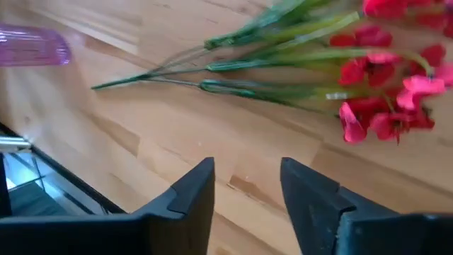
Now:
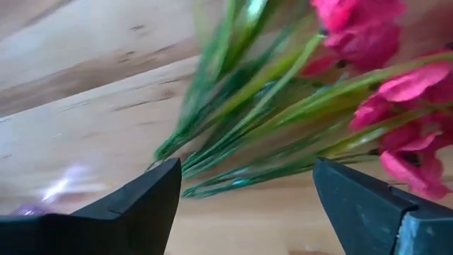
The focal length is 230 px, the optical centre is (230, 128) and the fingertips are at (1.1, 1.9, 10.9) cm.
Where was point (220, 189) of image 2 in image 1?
[229, 91]
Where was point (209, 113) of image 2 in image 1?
[256, 35]
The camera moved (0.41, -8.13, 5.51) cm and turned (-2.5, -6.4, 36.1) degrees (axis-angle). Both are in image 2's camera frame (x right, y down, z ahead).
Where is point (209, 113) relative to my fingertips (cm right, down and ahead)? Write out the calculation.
Match in image 1: (256, 35)
Lens distortion: small
With the camera's turn undone = (256, 35) rotated by (2.5, 6.4, -36.1) degrees = (217, 18)
Parallax in y = 18 - 113 = -95 px
Pixels from centre = 18 - 128 = -110 px
Depth = (focal length · move down - pixels from centre · move ahead) / parallax = (230 · (-8.13) - (-110) · 5.51) / (-95) = (-1869.9 - (-606.1)) / (-95) = -1263.8 / (-95) = 13.3 cm
Right of the camera = (x - centre x) · depth / focal length = (209 - 230) · 13.3 / 230 = -1.2 cm
Down from the camera = (y - centre y) · depth / focal length = (113 - 128) · 13.3 / 230 = -0.9 cm
Offset = (right, down, depth) - fingertips = (-1.2, -0.9, 13.3) - (1.1, 1.9, 10.9) = (-2.3, -2.8, 2.4) cm
Between the fingers? no
